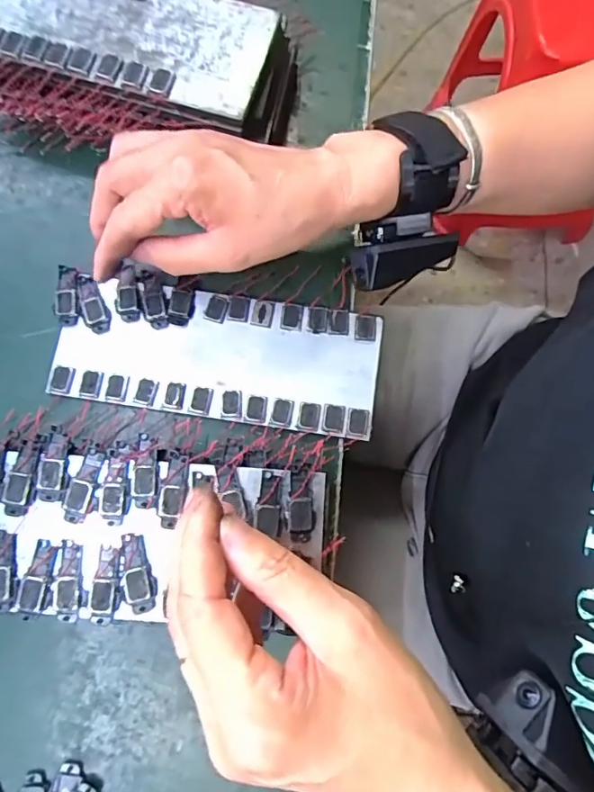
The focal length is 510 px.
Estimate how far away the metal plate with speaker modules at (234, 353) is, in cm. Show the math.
Edge pixels: (56, 315), (379, 362)
True size ≈ 20.7 cm
Size in the image = √((379 - 56)² + (362 - 315)²) = 326 px
Distance = focal length · true size / size in the image = 510 · 20.7 / 326 = 32.4 cm
